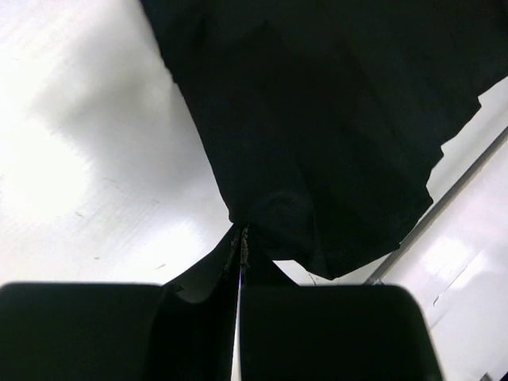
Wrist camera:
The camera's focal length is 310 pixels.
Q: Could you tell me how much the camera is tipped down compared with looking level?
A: 61 degrees
